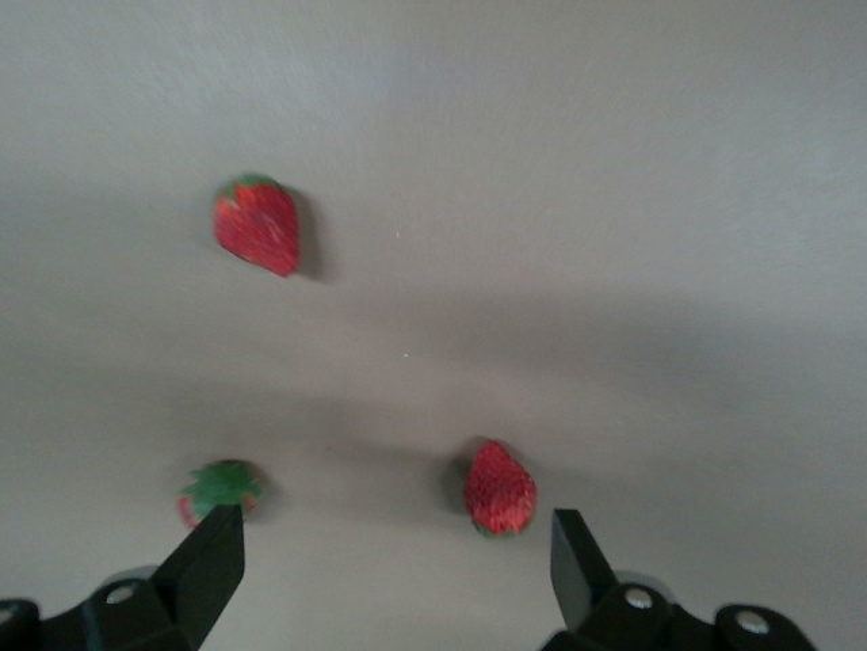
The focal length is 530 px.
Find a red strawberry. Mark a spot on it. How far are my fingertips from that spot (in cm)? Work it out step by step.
Where the fingertips would meet: pixel (402, 518), depth ~ 16.4 cm
Red strawberry: pixel (254, 210), depth ~ 19.0 cm
Forward = object depth - fingertip depth = 19.0 - 16.4 = 2.6 cm
Right of the fingertips ~ -5.6 cm
Down from the fingertips ~ -10.2 cm
Total distance = sqrt(forward**2 + right**2 + down**2) = sqrt(2.6**2 + (-5.6)**2 + (-10.2)**2) = 11.9 cm
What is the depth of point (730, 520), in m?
0.25
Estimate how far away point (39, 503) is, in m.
0.25
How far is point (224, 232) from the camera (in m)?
0.19
